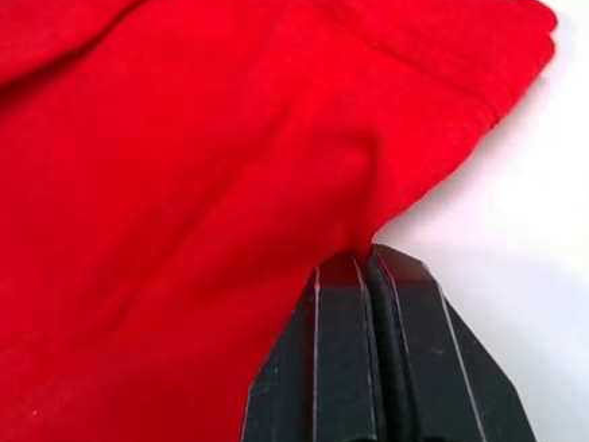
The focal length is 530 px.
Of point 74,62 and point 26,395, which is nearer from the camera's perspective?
point 26,395

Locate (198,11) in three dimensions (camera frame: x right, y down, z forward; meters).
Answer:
(-0.024, -0.054, 0.138)

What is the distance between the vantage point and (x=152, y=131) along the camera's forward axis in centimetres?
12.3

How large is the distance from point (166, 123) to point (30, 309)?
0.05 meters

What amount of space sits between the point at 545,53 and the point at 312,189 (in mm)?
57

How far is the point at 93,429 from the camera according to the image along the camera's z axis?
95 millimetres

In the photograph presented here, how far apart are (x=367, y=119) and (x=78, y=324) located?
0.07 m

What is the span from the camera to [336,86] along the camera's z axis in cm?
11.0

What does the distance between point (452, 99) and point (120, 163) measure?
0.240ft

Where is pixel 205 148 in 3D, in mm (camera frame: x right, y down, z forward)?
(-19, -15, 115)

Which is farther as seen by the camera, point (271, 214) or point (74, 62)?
point (74, 62)

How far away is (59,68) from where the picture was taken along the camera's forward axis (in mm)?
140

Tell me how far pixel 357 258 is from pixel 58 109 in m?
0.09

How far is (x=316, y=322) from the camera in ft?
0.22

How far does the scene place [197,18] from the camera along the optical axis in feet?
0.45

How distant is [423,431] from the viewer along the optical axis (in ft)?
0.18

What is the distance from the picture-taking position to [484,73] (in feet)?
0.34

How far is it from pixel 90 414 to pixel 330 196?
2.27 inches

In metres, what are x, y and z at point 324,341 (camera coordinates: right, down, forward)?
(0.004, 0.015, 0.065)

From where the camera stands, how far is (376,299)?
0.07m
